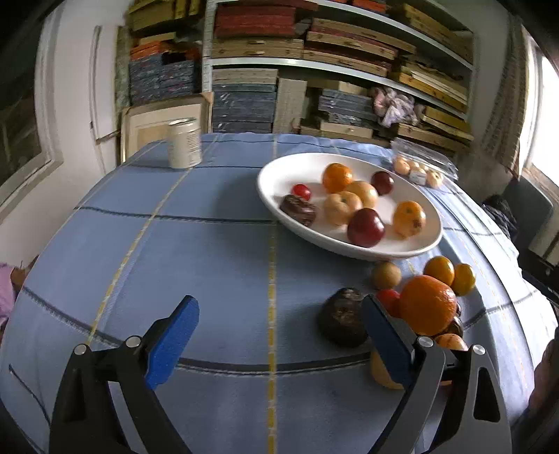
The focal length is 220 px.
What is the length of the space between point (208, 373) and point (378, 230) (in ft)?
0.623

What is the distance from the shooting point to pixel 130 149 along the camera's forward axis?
3.461 feet

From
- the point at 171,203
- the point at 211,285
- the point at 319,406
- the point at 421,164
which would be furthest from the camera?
the point at 421,164

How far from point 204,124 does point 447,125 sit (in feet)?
5.199

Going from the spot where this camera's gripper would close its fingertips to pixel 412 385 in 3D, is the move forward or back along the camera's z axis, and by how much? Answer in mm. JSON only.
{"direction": "back", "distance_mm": 85}

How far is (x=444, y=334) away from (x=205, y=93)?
136.9cm

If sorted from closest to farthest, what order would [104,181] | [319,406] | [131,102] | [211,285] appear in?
[319,406]
[211,285]
[104,181]
[131,102]

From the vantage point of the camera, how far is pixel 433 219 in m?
0.237

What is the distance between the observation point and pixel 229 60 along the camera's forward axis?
89.0 cm

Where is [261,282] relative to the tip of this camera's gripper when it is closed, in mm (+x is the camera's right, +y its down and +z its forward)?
(-17, 4, 54)

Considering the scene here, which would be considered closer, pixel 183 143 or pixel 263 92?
pixel 183 143

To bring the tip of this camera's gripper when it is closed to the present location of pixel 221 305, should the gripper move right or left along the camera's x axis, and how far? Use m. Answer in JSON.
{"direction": "left", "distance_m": 0.047}

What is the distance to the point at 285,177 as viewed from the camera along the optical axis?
0.307m

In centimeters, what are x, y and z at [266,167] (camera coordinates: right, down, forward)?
(-1.9, -9.6, 28.4)

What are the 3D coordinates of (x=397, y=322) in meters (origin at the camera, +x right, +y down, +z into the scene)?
(0.051, 0.037, 0.078)

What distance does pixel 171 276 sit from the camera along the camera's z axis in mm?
178

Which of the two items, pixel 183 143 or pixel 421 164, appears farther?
pixel 421 164

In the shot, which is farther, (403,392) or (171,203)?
(171,203)

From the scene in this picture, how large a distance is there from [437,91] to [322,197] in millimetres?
1456

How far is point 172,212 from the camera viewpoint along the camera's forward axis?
250mm

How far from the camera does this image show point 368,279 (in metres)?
0.193

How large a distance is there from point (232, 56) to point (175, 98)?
1.384ft

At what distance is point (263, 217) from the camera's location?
25.5 centimetres

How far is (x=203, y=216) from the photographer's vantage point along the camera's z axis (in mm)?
249

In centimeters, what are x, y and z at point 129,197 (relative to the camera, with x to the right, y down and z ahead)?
(-23.3, -6.2, 26.8)

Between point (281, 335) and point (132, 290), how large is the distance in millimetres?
139

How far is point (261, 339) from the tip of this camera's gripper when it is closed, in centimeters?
4.4
